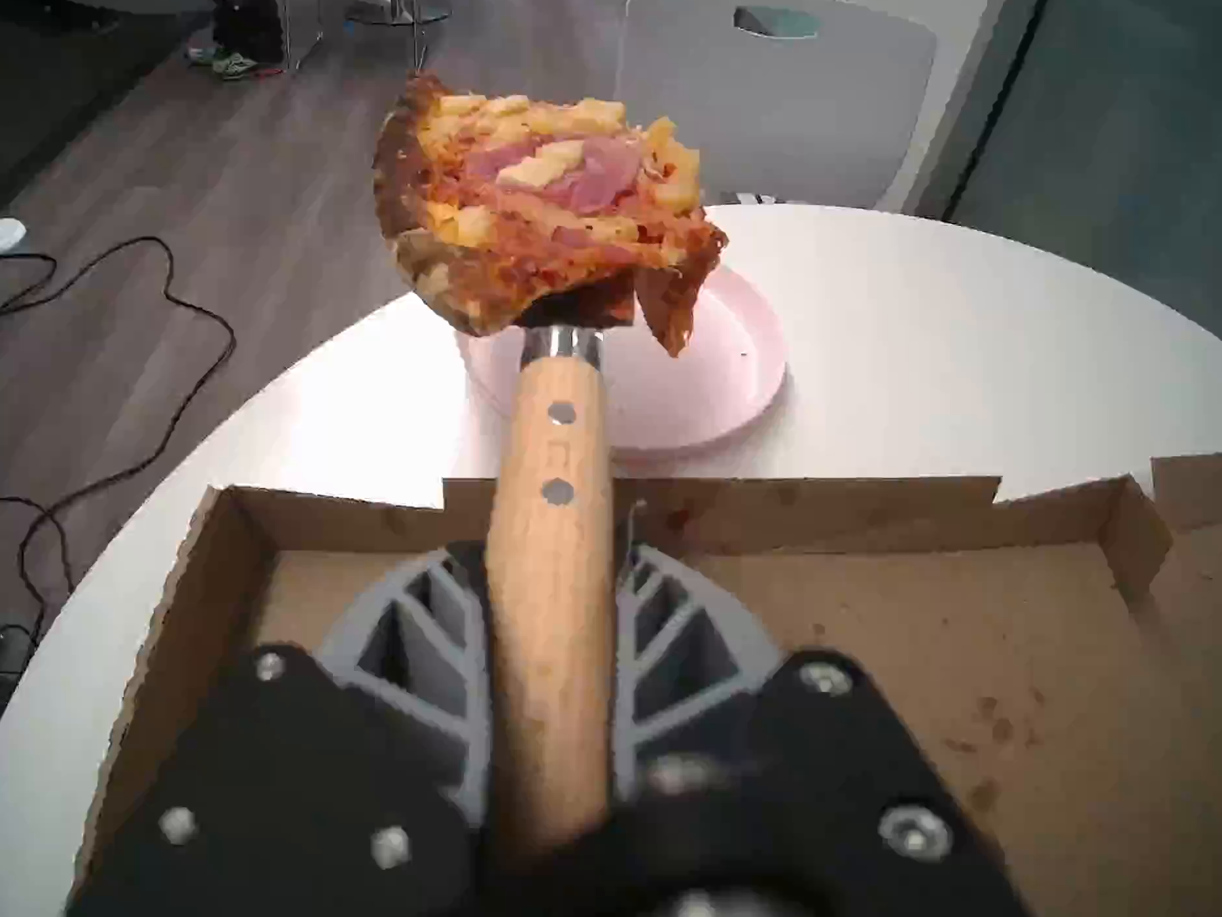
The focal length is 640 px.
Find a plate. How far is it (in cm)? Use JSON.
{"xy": [666, 403], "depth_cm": 33.6}
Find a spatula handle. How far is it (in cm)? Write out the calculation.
Location: (549, 529)
Edges: (490, 593), (613, 591)
Span in the image = √((613 − 490)² + (593 − 591)²) = 123 px
Actual span ≈ 1.9 cm
Distance = focal length × actual span / span in the image = 640 × 1.9 / 123 = 9.9 cm
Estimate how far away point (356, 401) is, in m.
0.33
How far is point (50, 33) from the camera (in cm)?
29.3
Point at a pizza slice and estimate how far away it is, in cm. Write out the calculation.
Location: (515, 200)
Edges: (374, 192), (724, 245)
Span in the image = √((724 − 374)² + (245 − 192)²) = 354 px
Actual span ≈ 12.3 cm
Distance = focal length × actual span / span in the image = 640 × 12.3 / 354 = 22.2 cm
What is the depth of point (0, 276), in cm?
156.2
